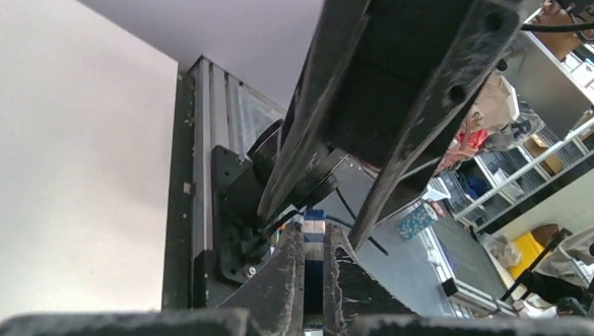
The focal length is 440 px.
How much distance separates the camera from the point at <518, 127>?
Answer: 1.275 metres.
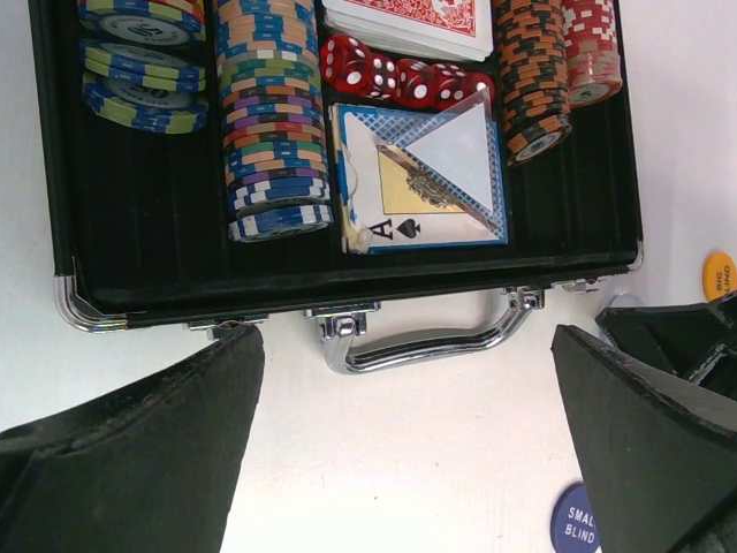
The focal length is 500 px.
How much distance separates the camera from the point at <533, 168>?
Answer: 0.287 metres.
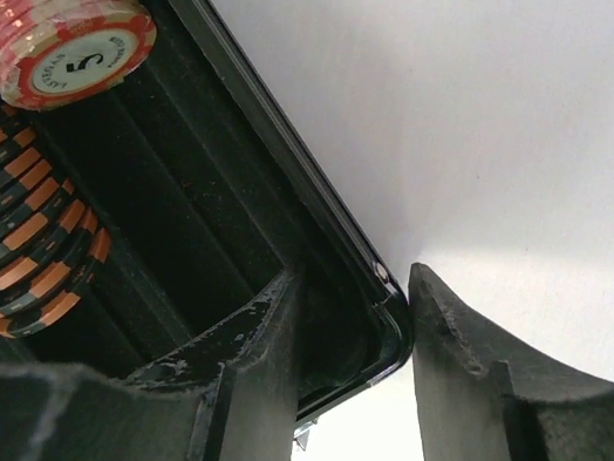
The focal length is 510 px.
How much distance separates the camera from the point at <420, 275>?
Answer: 0.127 metres.
